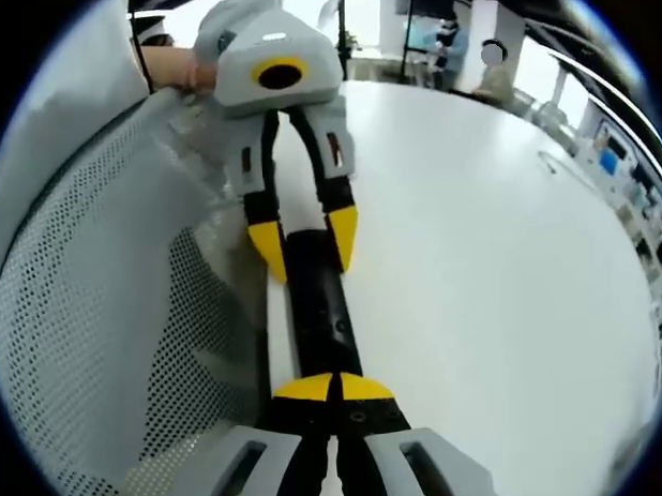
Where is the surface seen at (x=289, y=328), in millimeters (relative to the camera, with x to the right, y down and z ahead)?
(-29, 56, 150)

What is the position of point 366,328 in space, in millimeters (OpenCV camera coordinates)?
(25, 56, 149)

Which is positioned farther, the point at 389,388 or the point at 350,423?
the point at 389,388

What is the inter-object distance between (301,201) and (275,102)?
0.380ft

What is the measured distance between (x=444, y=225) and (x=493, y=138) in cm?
38.2

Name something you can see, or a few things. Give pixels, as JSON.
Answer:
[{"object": "mesh chair", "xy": [106, 310]}]

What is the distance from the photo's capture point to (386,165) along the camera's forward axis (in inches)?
10.48

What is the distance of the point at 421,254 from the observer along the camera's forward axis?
186 millimetres

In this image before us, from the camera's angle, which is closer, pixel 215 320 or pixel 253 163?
pixel 253 163

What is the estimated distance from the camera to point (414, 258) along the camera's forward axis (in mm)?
183

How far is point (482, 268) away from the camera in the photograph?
0.176m

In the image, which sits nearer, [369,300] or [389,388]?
[389,388]

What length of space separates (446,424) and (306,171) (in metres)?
0.278

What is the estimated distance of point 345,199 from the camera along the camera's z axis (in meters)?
0.148

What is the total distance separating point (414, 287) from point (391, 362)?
61mm

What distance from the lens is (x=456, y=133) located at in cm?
35.7

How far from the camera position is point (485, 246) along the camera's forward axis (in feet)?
0.626

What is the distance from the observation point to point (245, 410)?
5.02 inches
